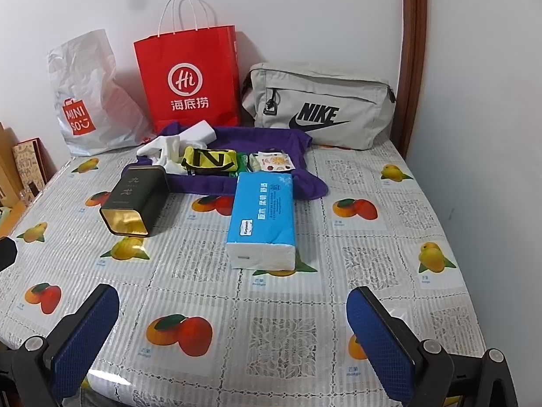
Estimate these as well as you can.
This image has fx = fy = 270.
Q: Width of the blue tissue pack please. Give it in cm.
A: about 8.4 cm
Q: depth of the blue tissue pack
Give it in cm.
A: about 34.0 cm
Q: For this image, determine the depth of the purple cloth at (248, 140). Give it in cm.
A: about 61.9 cm
